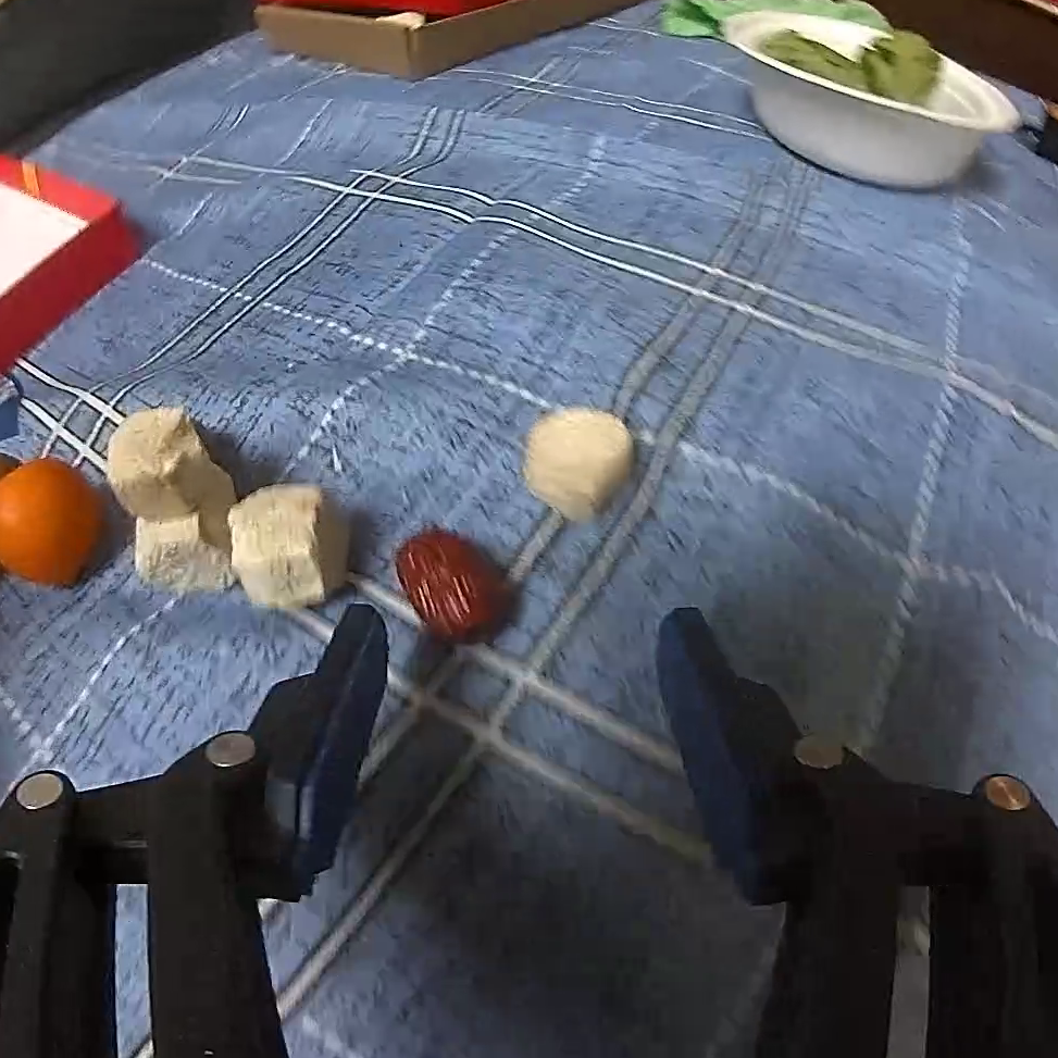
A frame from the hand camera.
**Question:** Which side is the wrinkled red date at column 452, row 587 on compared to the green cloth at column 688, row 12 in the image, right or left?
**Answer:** Left

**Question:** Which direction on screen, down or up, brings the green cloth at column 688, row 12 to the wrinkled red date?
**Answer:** Down

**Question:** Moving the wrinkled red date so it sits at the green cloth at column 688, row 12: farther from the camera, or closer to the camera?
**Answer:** Farther

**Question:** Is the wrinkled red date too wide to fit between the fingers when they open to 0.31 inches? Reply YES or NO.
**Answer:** YES

